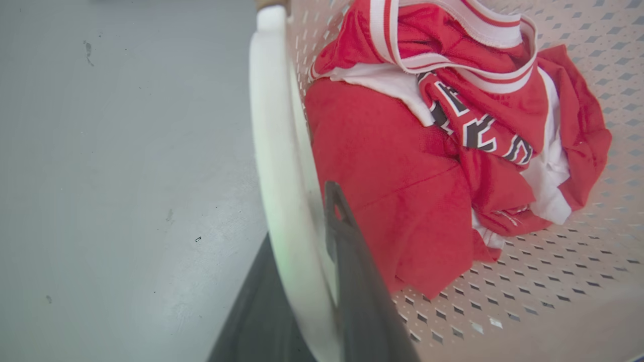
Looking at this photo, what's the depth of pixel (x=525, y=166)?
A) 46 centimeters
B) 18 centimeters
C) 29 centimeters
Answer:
B
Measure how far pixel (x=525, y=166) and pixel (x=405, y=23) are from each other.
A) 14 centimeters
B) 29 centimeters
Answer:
A
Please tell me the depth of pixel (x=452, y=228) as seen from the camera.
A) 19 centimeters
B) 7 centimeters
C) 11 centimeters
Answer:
A
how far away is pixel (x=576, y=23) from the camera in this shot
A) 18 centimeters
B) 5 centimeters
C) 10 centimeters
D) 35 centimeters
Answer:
A
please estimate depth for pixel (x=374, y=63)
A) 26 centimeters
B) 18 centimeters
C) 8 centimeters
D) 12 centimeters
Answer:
B
